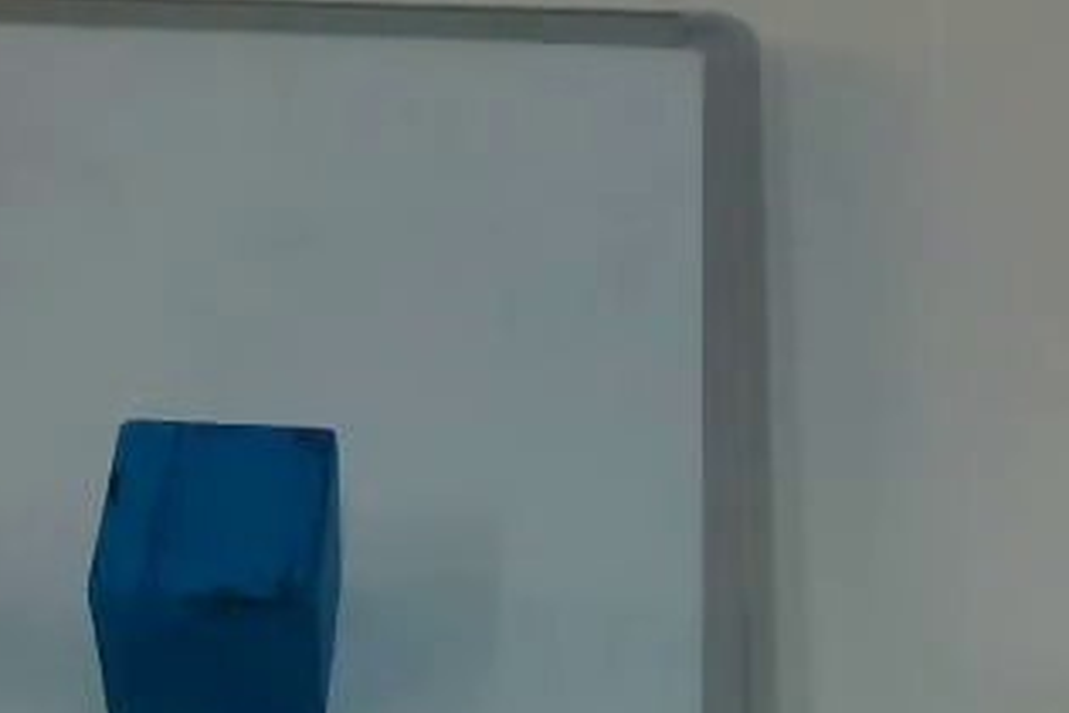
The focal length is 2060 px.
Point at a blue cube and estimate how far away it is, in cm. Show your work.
Location: (218, 551)
Edges: (93, 571), (337, 582)
Apparent span = sqrt((337 - 93)**2 + (582 - 571)**2) = 244 px
True span ~ 5.2 cm
Distance = focal length * true span / apparent span = 2060 * 5.2 / 244 = 43.9 cm
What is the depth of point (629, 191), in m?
0.578
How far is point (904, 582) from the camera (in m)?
0.489
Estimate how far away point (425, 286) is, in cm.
55.5
